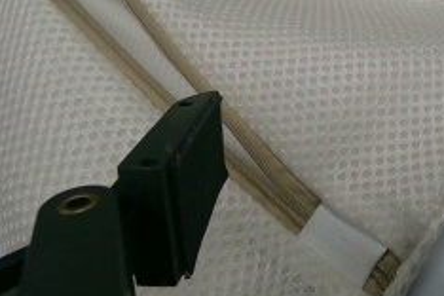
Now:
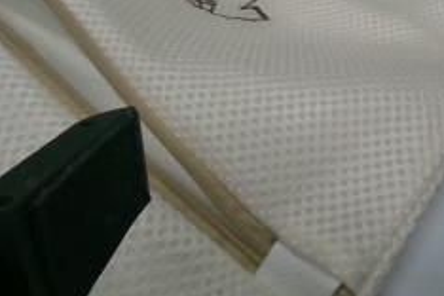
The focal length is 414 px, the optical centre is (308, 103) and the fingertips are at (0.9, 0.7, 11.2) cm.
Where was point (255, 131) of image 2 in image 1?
[300, 92]
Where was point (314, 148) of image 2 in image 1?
[360, 112]
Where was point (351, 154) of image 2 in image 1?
[400, 119]
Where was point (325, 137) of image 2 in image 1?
[372, 100]
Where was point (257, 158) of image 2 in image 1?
[302, 119]
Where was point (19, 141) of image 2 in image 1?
[67, 94]
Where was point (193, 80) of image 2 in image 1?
[237, 39]
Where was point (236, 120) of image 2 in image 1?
[281, 80]
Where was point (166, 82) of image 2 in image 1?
[209, 39]
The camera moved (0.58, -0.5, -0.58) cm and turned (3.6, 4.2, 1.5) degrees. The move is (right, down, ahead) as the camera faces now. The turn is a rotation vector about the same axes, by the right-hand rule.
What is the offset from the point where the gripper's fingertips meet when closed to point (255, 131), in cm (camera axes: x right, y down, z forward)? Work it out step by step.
In image 1: (300, 92)
Lens distortion: small
Corrected for the turn = (300, 92) rotated by (-3.6, -4.2, -1.5) degrees = (270, 119)
Disparity in x = 270 − 255 = 15 px
Pixels from centre = 270 − 308 = -38 px
Depth = (focal length × move right − pixels from centre × move ahead) ÷ disparity = (414 × 0.58 − (-38) × (-0.58)) ÷ 15 = (240.12 − 22.04) ÷ 15 = 218.08 ÷ 15 = 14.5 cm
Right of the camera = (x − centre x) × depth ÷ focal length = (255 − 308) × 14.5 ÷ 414 = -1.9 cm
Down from the camera = (y − centre y) × depth ÷ focal length = (131 − 103) × 14.5 ÷ 414 = 1.0 cm
Offset = (right, down, depth) − fingertips = (-1.9, 1.0, 14.5) − (0.9, 0.7, 11.2) = (-2.8, 0.3, 3.3) cm
Between the fingers? no
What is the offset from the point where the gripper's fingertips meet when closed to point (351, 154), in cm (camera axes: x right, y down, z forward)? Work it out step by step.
In image 1: (400, 119)
Lens distortion: small
Corrected for the turn = (400, 119) rotated by (-3.6, -4.2, -1.5) degrees = (370, 143)
Disparity in x = 370 − 351 = 19 px
Pixels from centre = 370 − 308 = 62 px
Depth = (focal length × move right − pixels from centre × move ahead) ÷ disparity = (414 × 0.58 − 62 × (-0.58)) ÷ 19 = (240.12 − (-35.96)) ÷ 19 = 276.08 ÷ 19 = 14.5 cm
Right of the camera = (x − centre x) × depth ÷ focal length = (351 − 308) × 14.5 ÷ 414 = 1.5 cm
Down from the camera = (y − centre y) × depth ÷ focal length = (154 − 103) × 14.5 ÷ 414 = 1.8 cm
Offset = (right, down, depth) − fingertips = (1.5, 1.8, 14.5) − (0.9, 0.7, 11.2) = (0.6, 1.1, 3.3) cm
Between the fingers? no
